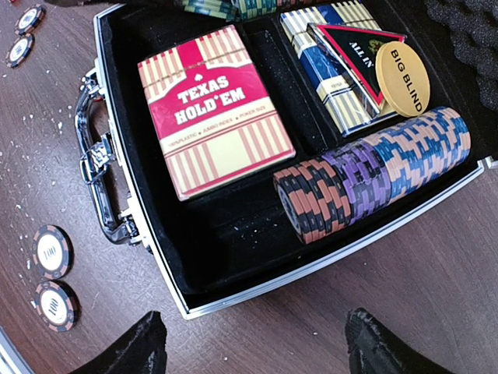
Operator: To tow the black triangle marker near (355,46) further from the centre of the photo, which side of it should the rope be tied to, right or left? Return JSON.
Robot: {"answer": "right"}
Operator: From the viewpoint of someone looking back toward the camera, is the black triangle marker near (355,46) on their right or left? Return JSON.
Robot: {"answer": "left"}
